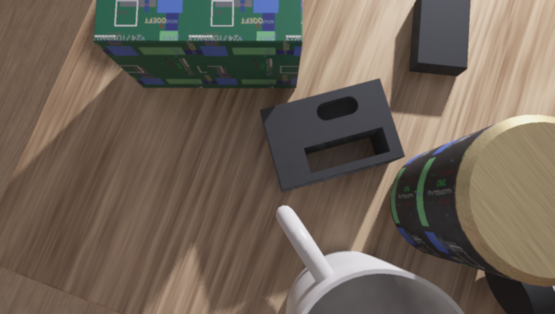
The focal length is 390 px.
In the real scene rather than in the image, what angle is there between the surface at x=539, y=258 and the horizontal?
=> 0°
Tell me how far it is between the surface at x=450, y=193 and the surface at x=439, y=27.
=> 15.2 cm
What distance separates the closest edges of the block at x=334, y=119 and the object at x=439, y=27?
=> 3.5 cm
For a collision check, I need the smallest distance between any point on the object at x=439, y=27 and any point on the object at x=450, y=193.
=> 5.7 cm
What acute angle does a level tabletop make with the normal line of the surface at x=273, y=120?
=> 90°
